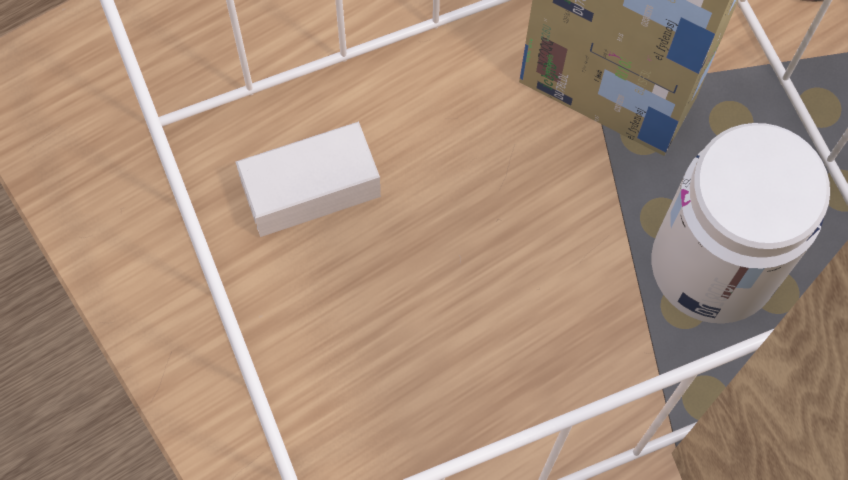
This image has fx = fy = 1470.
<question>how far the block at <309, 179> from the jar at <740, 222>
Report lengths in centimeters. Roughly is fine.</question>
<answer>21</answer>
<question>I need to know: is pixel <228, 343> nearer the camera than the jar at <740, 222> is? Answer yes or no.</question>
<answer>no</answer>
<question>Guess how far the block at <309, 179> is from the lens. Report lengths in centimeters. Roughly is fine.</question>
<answer>72</answer>
<question>How far is pixel <788, 347> from where the picture was taken in centimeters? Roughly is fine.</question>
<answer>50</answer>
<question>What's the range from the camera to pixel <566, 315> in centimeters? Roughly is fine.</question>
<answer>73</answer>
<question>How far off is pixel <706, 397> from whoever took this picture in centimeters? Roughly is fine.</question>
<answer>71</answer>
<question>Not the pixel distance, the real one: how far is pixel <602, 91> from pixel <706, 397> in centimeters? Roughly is fine.</question>
<answer>16</answer>
